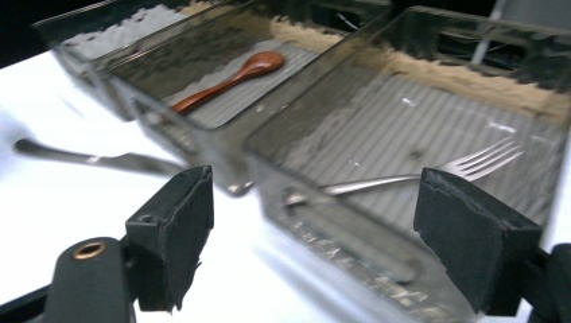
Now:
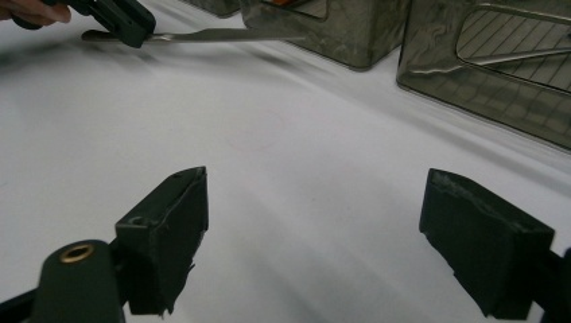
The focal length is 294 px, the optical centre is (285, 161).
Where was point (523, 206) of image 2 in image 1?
out of view
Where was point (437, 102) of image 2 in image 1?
[292, 237]
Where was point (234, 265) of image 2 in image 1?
out of view
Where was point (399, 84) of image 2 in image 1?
[265, 213]
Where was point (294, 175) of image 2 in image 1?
out of view
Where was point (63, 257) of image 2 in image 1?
on the gripper
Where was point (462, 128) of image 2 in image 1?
[305, 269]
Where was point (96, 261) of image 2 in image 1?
on the gripper
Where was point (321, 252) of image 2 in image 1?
out of view
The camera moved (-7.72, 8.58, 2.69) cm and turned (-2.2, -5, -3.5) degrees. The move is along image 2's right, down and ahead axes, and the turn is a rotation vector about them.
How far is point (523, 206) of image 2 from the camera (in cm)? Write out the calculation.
Match in image 1: out of view, so can't triangulate
Depth by eye ≈ 13.4 cm
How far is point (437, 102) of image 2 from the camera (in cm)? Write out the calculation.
Match in image 1: (292, 237)
Lens distortion: small
Corrected for the turn = (292, 237) rotated by (2.2, 5, 3.5) degrees = (313, 226)
Shift in x = 313 − 437 = -124 px
Pixels from centre = 313 − 285 = 28 px
Depth = (focal length × move right − pixels from centre × move ahead) / shift = (294 × (-7.72) − 28 × 2.69) / (-124) = (-2269.68 − 75.32) / (-124) = -2345 / (-124) = 18.9 cm
